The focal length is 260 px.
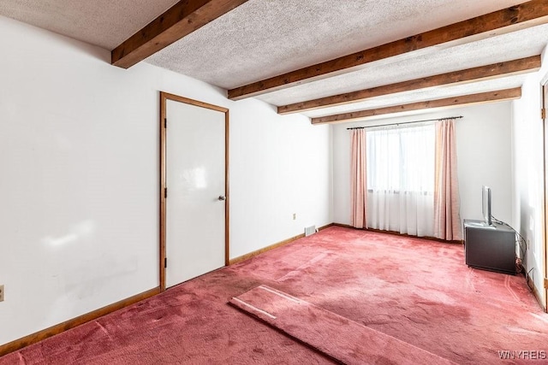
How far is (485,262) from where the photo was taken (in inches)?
130

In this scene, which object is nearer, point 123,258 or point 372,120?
point 123,258

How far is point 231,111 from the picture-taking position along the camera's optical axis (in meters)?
3.58

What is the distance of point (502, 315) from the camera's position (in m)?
2.24

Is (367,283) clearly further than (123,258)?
Yes

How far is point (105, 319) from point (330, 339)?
188 cm

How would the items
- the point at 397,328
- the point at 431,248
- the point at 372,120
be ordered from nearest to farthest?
1. the point at 397,328
2. the point at 431,248
3. the point at 372,120

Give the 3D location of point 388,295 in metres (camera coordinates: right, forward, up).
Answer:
(1.15, 2.64, -1.14)

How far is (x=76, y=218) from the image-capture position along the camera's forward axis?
2.17m

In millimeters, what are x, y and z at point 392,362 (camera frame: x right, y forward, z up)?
(759, 1671, -1157)

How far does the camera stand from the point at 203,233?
3.20 metres

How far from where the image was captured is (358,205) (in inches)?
218

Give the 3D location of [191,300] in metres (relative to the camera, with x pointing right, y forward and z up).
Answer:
(-0.81, 2.57, -1.16)

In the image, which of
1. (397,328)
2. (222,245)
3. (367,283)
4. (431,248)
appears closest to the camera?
(397,328)

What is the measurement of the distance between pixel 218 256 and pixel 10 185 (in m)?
2.15

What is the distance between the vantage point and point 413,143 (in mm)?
4926

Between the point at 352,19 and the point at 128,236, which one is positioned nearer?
the point at 352,19

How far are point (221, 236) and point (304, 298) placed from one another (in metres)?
1.39

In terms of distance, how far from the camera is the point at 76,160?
217 centimetres

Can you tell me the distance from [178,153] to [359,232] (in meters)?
4.02

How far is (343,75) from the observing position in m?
3.03

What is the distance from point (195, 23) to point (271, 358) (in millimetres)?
2255

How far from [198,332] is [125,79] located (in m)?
2.34
